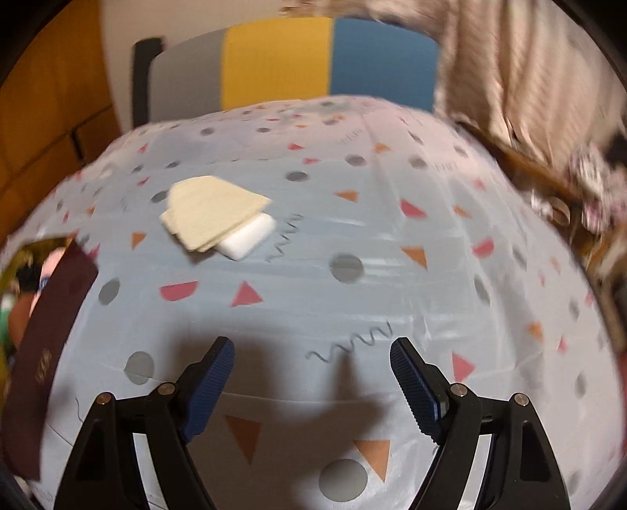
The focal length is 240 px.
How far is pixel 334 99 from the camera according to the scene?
549 mm

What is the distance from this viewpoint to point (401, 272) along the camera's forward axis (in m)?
0.212

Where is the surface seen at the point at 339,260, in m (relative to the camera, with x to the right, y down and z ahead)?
(0.025, -0.012, 0.220)

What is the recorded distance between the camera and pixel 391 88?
59.2 cm

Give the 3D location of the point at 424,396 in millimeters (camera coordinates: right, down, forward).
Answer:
(42, 45, 74)

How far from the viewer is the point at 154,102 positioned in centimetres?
64.1

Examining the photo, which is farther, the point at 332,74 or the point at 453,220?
the point at 332,74

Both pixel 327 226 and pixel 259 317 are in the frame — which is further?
pixel 327 226

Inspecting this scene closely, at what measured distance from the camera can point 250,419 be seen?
0.438 ft

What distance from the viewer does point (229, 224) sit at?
202 mm

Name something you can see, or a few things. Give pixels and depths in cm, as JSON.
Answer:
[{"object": "pale blue tablecloth", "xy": [353, 298], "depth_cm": 19.5}, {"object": "white sponge", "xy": [249, 235], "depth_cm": 21.4}]

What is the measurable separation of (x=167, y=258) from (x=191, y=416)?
0.641ft

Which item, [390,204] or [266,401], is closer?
[266,401]

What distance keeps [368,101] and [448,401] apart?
63.2 centimetres

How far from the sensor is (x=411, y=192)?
0.277m

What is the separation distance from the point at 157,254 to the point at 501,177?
66.4cm

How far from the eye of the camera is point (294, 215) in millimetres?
258

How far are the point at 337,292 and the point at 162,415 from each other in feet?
0.529
